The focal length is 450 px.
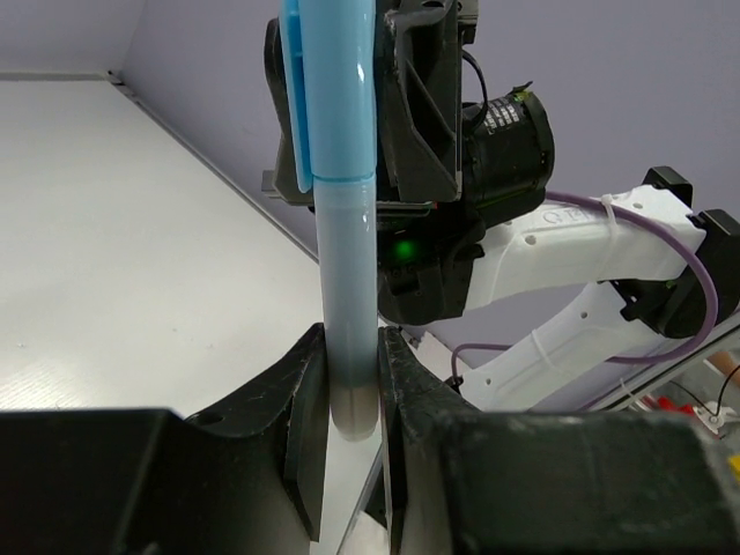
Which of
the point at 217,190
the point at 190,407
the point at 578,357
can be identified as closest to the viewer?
the point at 578,357

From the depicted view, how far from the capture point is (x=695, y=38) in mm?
560

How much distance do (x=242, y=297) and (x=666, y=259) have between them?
481mm

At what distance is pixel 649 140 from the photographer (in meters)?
0.616

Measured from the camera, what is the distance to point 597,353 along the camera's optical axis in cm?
41.1

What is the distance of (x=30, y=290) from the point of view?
43.4 cm

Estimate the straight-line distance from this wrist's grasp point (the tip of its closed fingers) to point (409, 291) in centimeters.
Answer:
13.6

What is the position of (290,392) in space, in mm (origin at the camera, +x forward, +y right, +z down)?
(89, -16, 21)

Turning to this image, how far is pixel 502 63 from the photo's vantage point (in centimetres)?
63.4

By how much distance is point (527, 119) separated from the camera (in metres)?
0.246

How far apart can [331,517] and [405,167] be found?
101 millimetres

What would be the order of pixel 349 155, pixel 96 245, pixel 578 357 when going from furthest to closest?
pixel 96 245
pixel 578 357
pixel 349 155

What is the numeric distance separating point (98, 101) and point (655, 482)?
2.829 ft

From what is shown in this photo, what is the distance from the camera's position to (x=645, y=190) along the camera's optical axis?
345mm

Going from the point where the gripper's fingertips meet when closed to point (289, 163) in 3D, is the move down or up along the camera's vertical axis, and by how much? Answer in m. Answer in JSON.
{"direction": "up", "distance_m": 0.056}

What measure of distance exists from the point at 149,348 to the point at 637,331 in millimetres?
471

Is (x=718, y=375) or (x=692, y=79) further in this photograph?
(x=718, y=375)

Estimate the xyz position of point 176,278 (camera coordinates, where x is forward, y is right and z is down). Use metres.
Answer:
(0.559, -0.245, -0.008)

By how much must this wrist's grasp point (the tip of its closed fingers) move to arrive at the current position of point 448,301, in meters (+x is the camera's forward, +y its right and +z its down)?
(0.154, 0.056, -0.005)

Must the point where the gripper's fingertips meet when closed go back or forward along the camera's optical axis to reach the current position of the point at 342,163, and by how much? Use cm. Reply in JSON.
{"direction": "back", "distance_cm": 5.8}

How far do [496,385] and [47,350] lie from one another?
42.9 cm

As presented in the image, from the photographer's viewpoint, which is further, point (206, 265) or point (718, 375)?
point (718, 375)

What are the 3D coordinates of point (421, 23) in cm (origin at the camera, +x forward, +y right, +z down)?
(15.3, 1.6, -8.8)

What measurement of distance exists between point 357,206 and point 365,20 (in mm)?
36

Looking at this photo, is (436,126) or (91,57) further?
(91,57)

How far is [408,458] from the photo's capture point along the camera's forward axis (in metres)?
0.033

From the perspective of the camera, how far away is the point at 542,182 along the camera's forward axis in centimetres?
26.6
